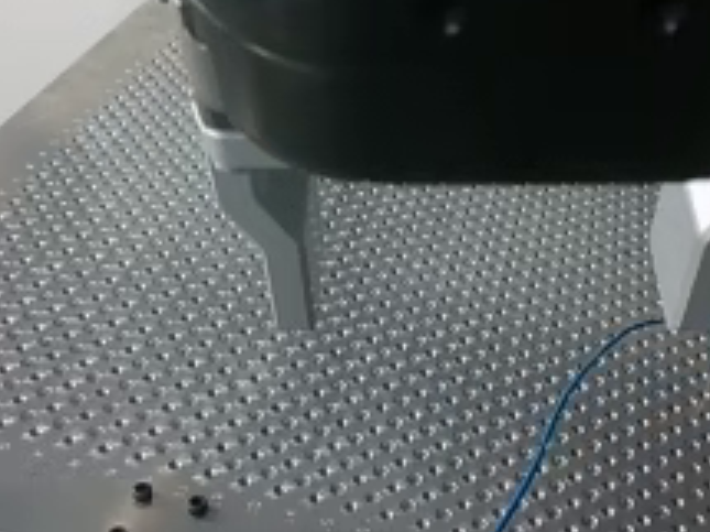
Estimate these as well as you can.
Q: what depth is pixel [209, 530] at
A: 52.3 centimetres
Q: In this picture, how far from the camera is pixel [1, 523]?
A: 51.5 centimetres
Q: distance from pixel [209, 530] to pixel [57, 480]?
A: 8.6 centimetres
